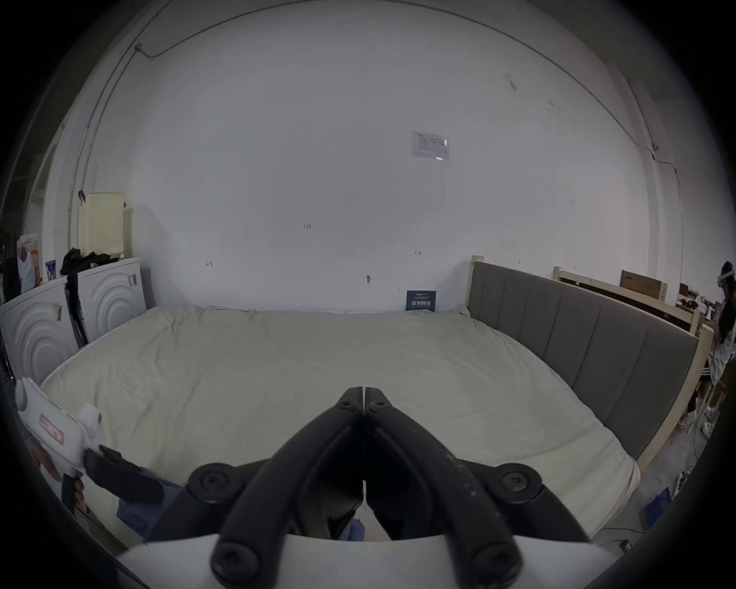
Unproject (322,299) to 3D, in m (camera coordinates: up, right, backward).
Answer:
(-0.025, -0.259, -1.206)

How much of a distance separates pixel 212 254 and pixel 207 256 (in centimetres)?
4.0

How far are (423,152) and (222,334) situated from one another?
1376 mm

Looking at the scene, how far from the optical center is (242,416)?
0.400 m

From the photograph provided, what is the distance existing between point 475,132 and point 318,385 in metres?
1.577

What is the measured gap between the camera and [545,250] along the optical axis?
4.030 ft

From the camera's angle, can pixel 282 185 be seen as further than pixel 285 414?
Yes

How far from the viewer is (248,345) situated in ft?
2.363

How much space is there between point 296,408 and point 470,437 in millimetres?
402

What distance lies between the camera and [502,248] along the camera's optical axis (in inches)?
47.61

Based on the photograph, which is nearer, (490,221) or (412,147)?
(412,147)

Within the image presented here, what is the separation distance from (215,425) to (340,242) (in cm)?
99.4

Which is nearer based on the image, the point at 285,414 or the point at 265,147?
the point at 285,414

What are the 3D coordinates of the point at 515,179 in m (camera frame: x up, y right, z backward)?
(0.768, 0.975, -1.100)

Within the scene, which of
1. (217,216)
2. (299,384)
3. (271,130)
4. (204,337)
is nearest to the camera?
(299,384)

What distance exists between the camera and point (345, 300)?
121.9 centimetres

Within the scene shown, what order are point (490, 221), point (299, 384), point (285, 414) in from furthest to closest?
point (490, 221) > point (299, 384) > point (285, 414)

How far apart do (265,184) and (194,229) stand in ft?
1.801

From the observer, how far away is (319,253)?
1146mm

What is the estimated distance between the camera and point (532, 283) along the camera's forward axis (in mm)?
655

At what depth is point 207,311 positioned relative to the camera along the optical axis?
101.7 cm

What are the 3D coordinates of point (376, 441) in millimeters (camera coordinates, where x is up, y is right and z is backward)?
(-59, 3, -75)

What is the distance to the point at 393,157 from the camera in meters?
1.044
